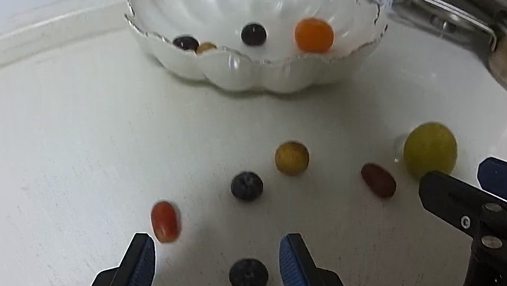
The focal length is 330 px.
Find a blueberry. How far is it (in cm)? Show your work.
Position in the image: (248, 276)
Opposite edges: (228, 276), (268, 276)
Size in pixels = 268 - 228 = 40 px
True size ~ 2.3 cm
Distance from the camera = focal length * true size / size in pixels = 330 * 2.3 / 40 = 19.0 cm
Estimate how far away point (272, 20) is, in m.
0.417
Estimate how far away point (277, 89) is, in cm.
28.2
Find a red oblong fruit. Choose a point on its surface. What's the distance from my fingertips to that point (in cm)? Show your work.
Where the fingertips would meet: pixel (217, 243), depth ~ 13.1 cm
Red oblong fruit: pixel (165, 218), depth ~ 20.8 cm
Ahead = object depth - fingertip depth = 20.8 - 13.1 = 7.7 cm
Right of the fingertips ~ -3.3 cm
Down from the fingertips ~ 0.4 cm
Straight-line distance = sqrt(ahead**2 + right**2 + down**2) = sqrt(7.7**2 + (-3.3)**2 + 0.4**2) = 8.4 cm
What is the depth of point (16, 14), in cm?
36.6
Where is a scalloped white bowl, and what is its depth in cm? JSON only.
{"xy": [210, 7], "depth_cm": 41.9}
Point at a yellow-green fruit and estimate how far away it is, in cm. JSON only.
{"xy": [430, 147], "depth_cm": 21.6}
